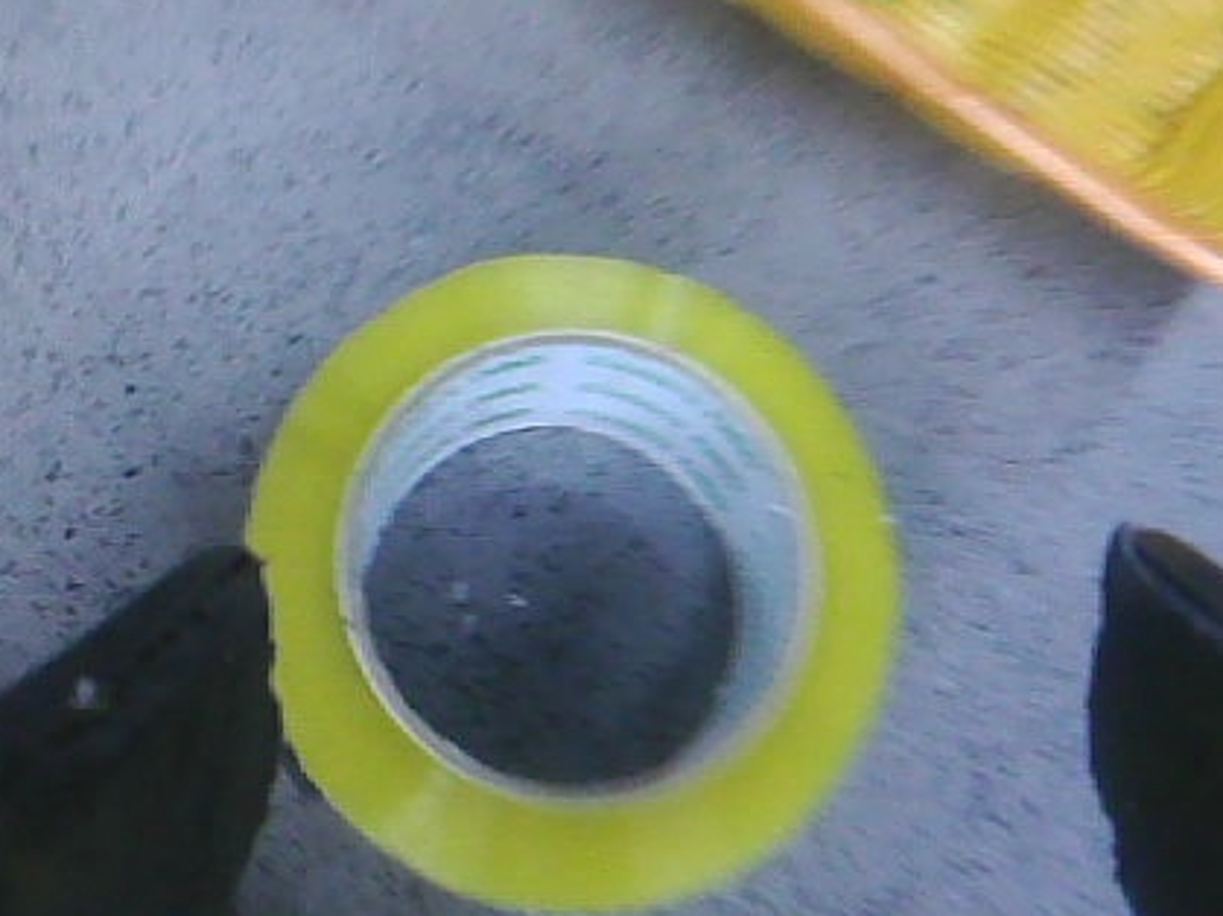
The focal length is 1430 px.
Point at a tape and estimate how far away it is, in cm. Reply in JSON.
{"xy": [617, 351], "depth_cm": 27.0}
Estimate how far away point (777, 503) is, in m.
0.274
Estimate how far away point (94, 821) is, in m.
0.084
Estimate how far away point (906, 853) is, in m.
0.284
